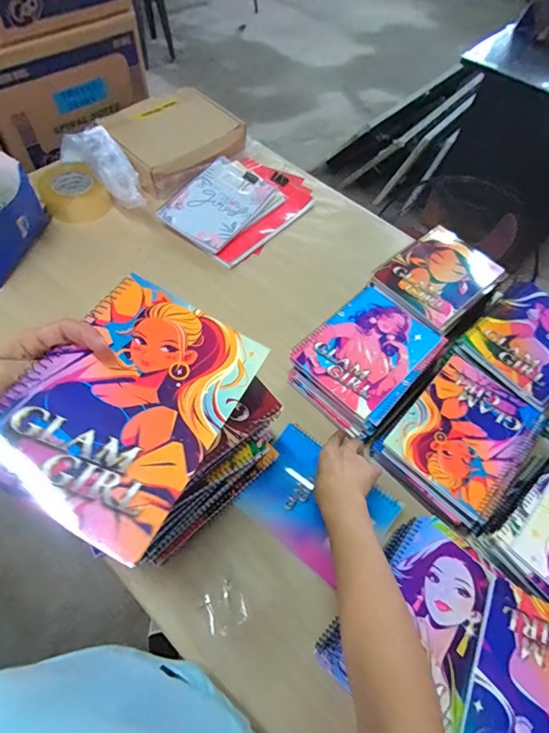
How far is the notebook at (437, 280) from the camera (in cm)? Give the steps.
Endpoints: (371, 281), (505, 272)
Actual size ≈ 23.5 cm
Apparent size = √((505 − 371)² + (281 − 272)²) = 134 px
Focal length ≈ 400 px
Depth = focal length × actual size ÷ apparent size = 400 × 23.5 ÷ 134 = 70.1 cm
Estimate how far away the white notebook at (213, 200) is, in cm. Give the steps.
Endpoints: (182, 237), (255, 174)
Actual size ≈ 20.5 cm
Apparent size = √((255 − 182)² + (237 − 174)²) = 96 px
Depth = focal length × actual size ÷ apparent size = 400 × 20.5 ÷ 96 = 85.4 cm
